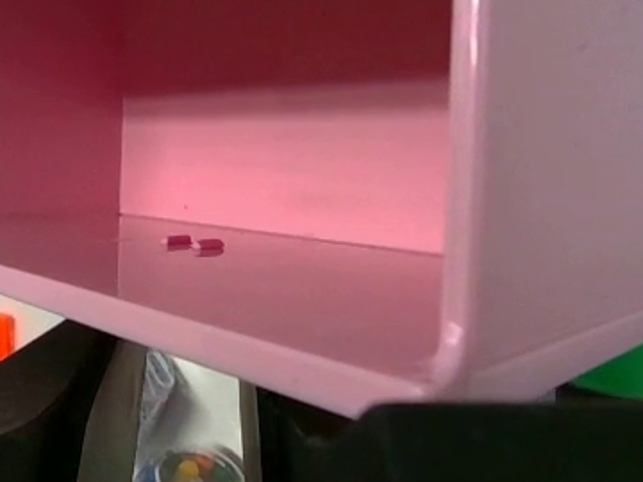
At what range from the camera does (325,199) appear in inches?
6.20

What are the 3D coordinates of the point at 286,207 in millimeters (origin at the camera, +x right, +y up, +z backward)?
(-8, 8, -164)

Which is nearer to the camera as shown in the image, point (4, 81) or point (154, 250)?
point (154, 250)

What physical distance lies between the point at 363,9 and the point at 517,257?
96mm

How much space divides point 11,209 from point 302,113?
78mm

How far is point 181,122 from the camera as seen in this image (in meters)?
0.18

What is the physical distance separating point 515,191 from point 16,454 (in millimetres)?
47

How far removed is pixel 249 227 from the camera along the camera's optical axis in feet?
0.56

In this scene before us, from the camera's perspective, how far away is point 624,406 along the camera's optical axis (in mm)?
37

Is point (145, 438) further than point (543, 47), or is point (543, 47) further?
point (145, 438)

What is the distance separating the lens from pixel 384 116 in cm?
14.8

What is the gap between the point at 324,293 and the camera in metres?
0.09

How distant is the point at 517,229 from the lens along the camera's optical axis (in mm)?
66

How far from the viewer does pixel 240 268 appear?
0.11 meters

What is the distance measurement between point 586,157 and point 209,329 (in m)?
0.04

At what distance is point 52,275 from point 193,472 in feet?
0.65

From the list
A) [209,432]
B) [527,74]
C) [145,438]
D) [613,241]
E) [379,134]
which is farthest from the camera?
[145,438]

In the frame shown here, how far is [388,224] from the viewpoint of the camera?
0.489ft

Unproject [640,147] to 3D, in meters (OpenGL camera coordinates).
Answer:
(0.039, 0.012, -0.091)

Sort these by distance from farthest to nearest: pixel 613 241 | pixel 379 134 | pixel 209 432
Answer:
pixel 209 432, pixel 379 134, pixel 613 241

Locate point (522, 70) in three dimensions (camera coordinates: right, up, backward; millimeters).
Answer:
(18, 15, -65)

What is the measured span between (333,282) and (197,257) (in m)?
0.03

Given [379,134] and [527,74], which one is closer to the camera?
[527,74]
